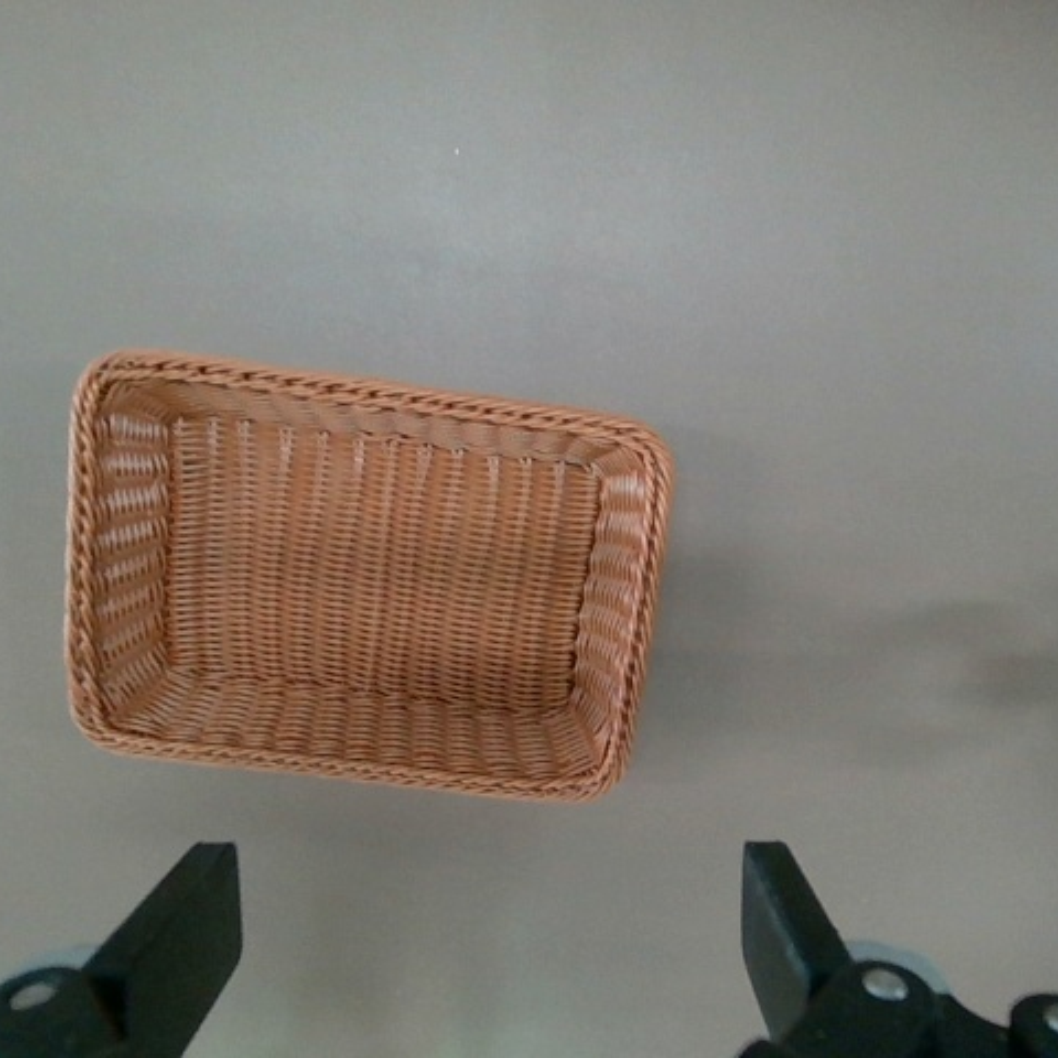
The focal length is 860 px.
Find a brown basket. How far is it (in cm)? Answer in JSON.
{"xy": [360, 578], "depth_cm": 55.8}
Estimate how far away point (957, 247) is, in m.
0.535
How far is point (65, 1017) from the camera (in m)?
0.099
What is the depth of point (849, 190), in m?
0.525
